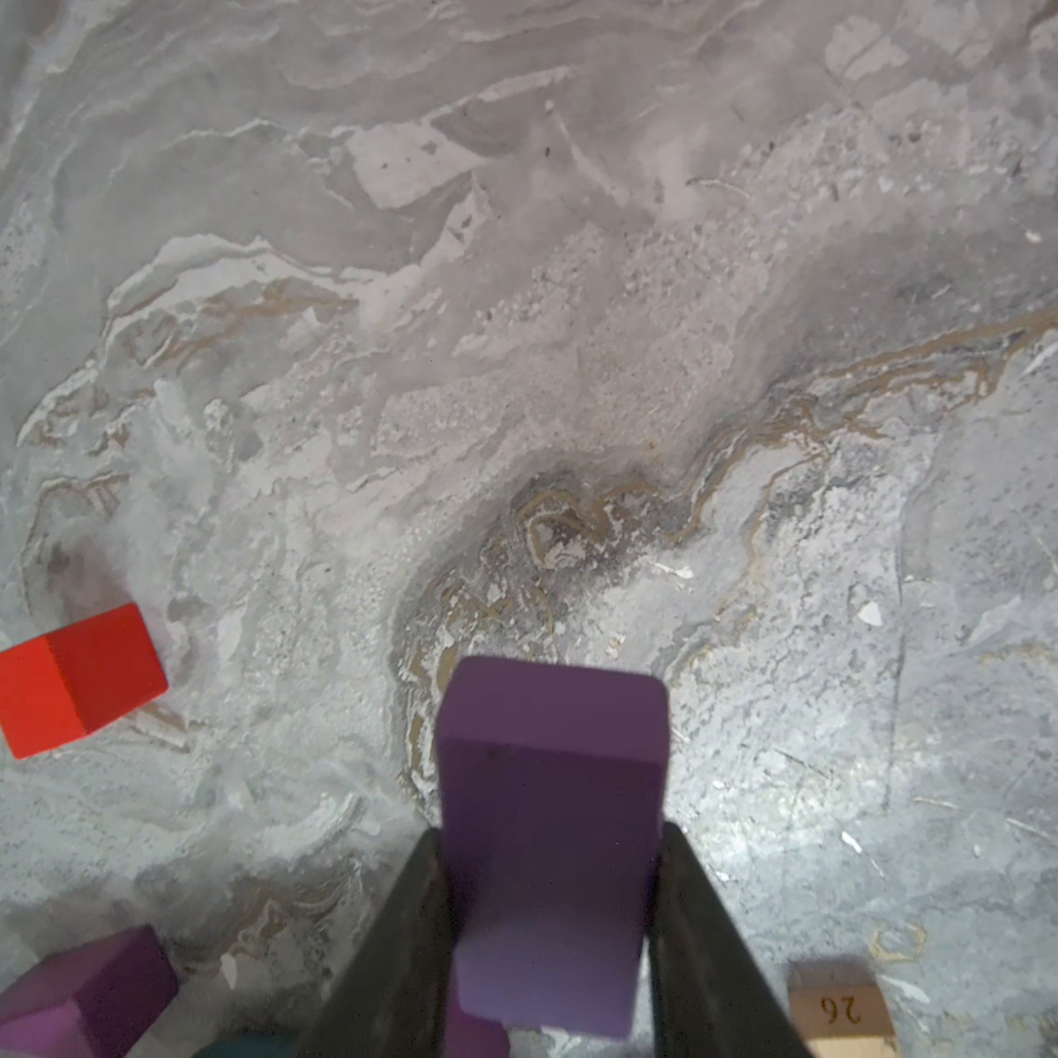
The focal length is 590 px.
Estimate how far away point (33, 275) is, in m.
0.186
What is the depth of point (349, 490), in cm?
17.4
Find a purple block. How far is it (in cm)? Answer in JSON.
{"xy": [550, 736], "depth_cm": 7.4}
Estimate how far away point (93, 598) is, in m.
0.199
